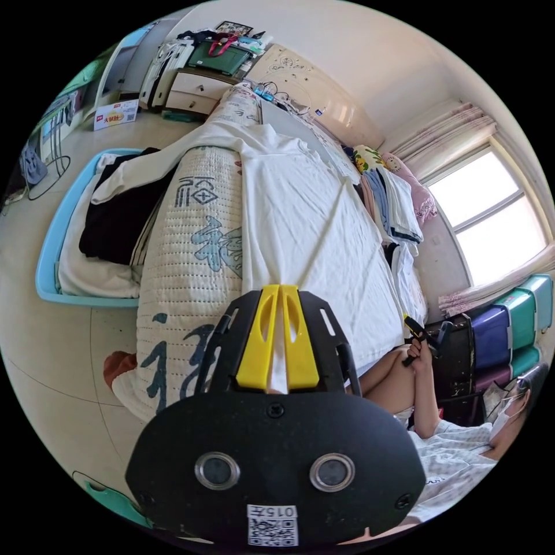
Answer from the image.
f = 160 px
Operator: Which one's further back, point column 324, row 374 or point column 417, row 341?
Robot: Between point column 324, row 374 and point column 417, row 341, the greater distance from the camera belongs to point column 417, row 341.
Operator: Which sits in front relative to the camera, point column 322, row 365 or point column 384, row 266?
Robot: Of point column 322, row 365 and point column 384, row 266, the one in front from the camera's view is point column 322, row 365.
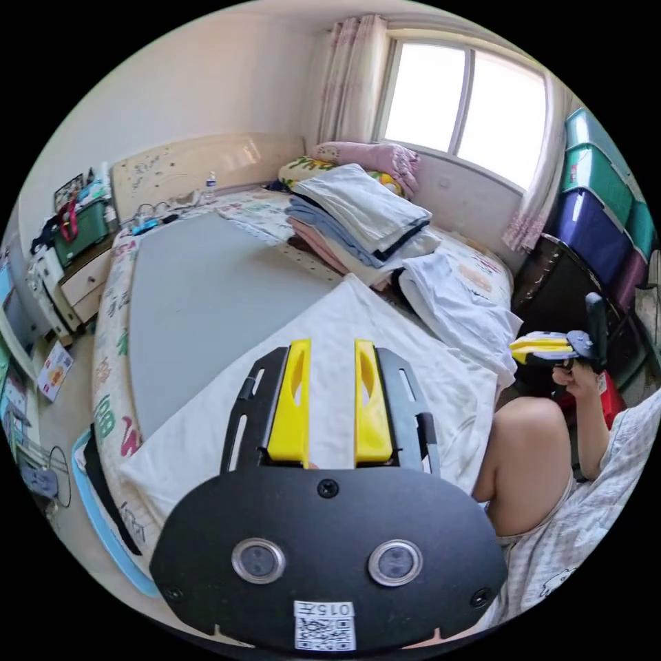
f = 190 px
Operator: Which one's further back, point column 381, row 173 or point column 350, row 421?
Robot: Between point column 381, row 173 and point column 350, row 421, the greater distance from the camera belongs to point column 381, row 173.
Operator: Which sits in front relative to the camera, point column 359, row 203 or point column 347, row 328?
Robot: Of point column 359, row 203 and point column 347, row 328, the one in front from the camera's view is point column 347, row 328.
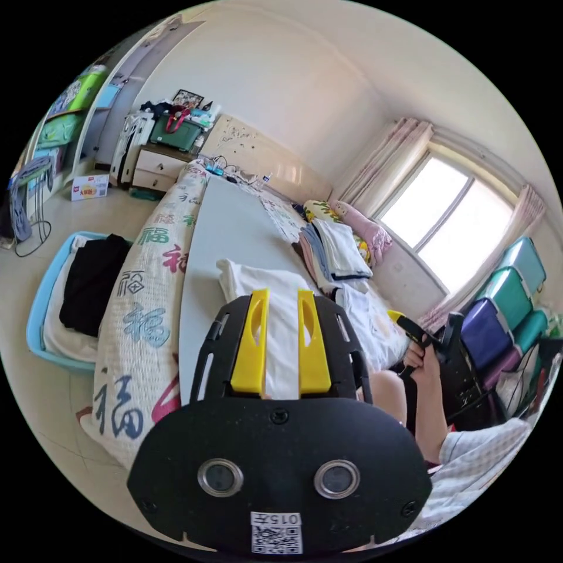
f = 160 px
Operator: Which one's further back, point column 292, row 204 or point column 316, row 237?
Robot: Between point column 292, row 204 and point column 316, row 237, the greater distance from the camera belongs to point column 292, row 204.
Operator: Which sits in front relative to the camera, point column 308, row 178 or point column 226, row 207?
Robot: Of point column 308, row 178 and point column 226, row 207, the one in front from the camera's view is point column 226, row 207.
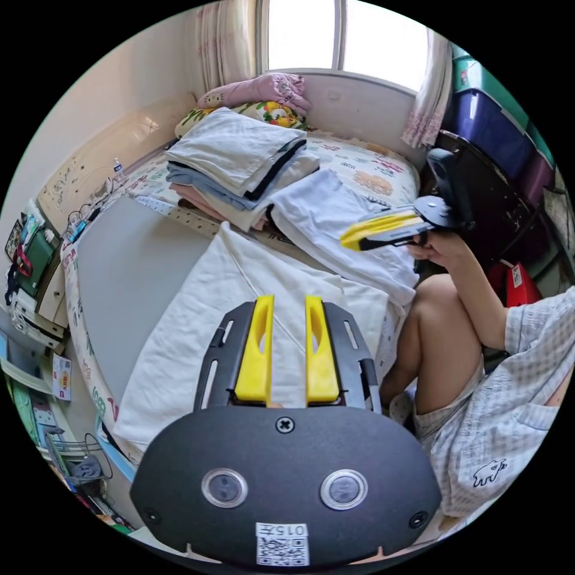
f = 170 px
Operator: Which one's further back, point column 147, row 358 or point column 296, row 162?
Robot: Between point column 147, row 358 and point column 296, row 162, the greater distance from the camera belongs to point column 296, row 162.
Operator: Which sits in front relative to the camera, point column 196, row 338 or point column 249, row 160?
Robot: Of point column 196, row 338 and point column 249, row 160, the one in front from the camera's view is point column 196, row 338.
